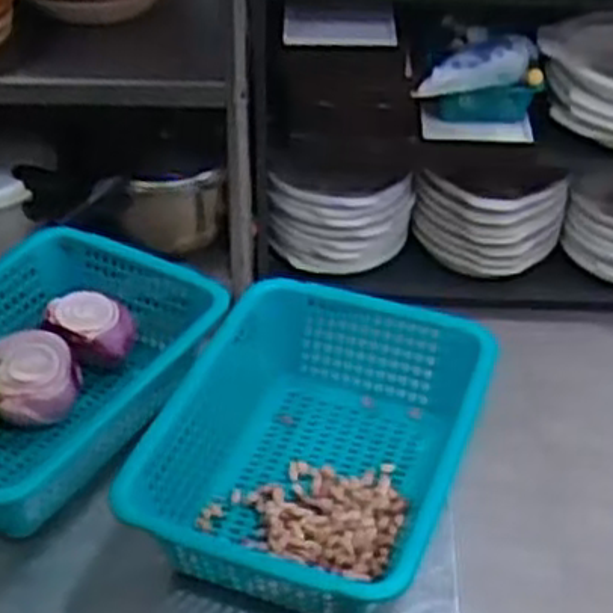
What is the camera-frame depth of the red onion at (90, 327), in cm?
91.4
